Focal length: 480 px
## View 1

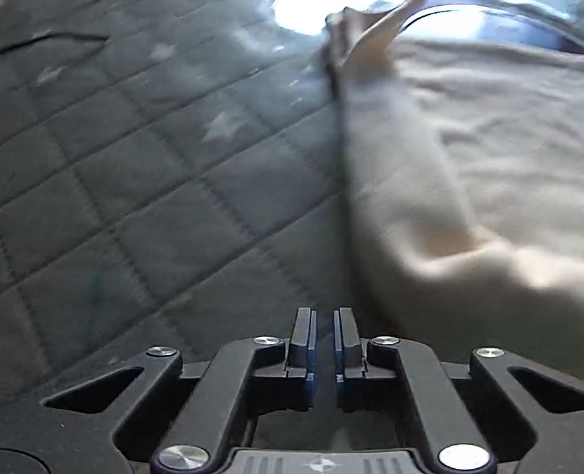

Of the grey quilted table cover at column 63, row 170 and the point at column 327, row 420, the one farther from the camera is the grey quilted table cover at column 63, row 170.
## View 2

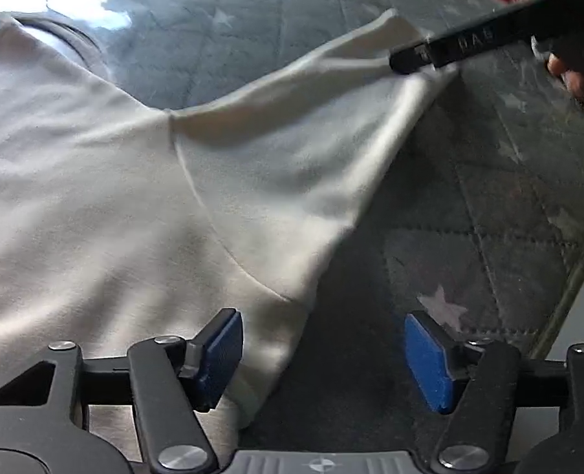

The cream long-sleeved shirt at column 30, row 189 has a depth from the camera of 8.2 inches.
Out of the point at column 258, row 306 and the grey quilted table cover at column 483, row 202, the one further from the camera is the grey quilted table cover at column 483, row 202.
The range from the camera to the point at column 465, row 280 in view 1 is 7.4 inches.
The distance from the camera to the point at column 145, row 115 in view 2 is 9.3 inches.
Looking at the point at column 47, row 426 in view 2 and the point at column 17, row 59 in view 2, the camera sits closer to the point at column 47, row 426 in view 2.
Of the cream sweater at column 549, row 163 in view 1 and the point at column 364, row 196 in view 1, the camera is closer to the point at column 364, row 196 in view 1.
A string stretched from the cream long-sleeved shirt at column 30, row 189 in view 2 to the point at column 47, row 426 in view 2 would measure 6.8 inches.
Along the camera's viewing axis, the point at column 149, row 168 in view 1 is 10.0 inches out.
